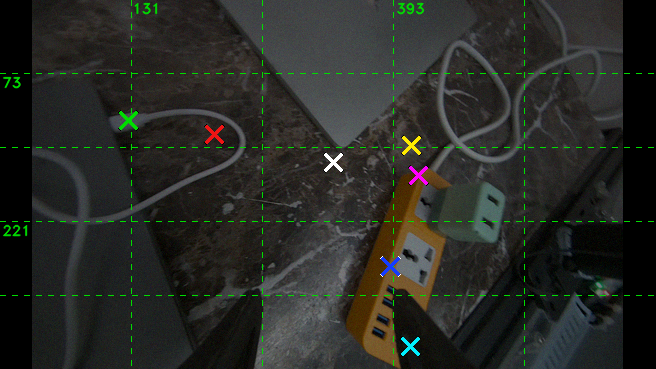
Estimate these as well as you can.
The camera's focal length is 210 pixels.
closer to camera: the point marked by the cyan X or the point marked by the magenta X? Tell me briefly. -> The point marked by the cyan X sits closer.
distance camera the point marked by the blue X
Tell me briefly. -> That's 17.3 cm.
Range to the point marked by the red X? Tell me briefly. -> Maybe 17.7 cm.
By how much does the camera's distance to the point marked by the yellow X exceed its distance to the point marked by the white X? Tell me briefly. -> By about 3.3 cm.
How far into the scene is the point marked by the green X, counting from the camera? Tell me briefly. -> Its depth is about 15.0 cm.
